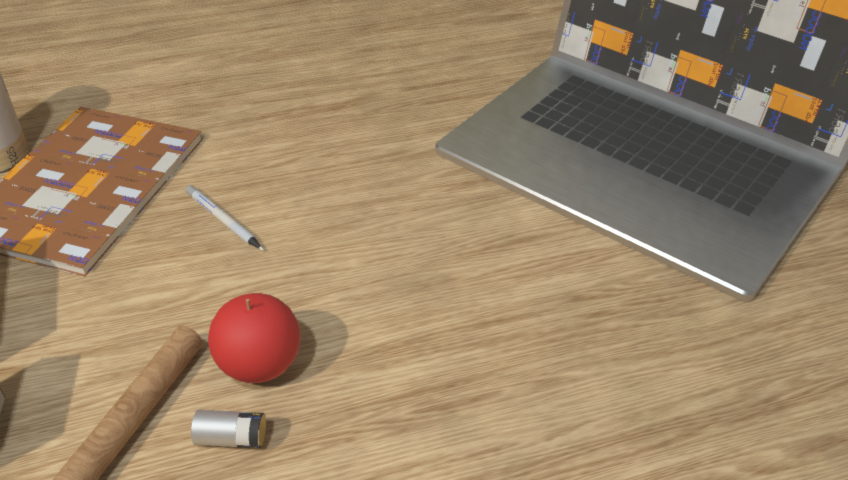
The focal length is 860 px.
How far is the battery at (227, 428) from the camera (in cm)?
62.8
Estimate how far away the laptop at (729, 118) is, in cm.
96.6
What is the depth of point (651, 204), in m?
0.841
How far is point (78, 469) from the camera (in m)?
0.605
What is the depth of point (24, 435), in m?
0.654
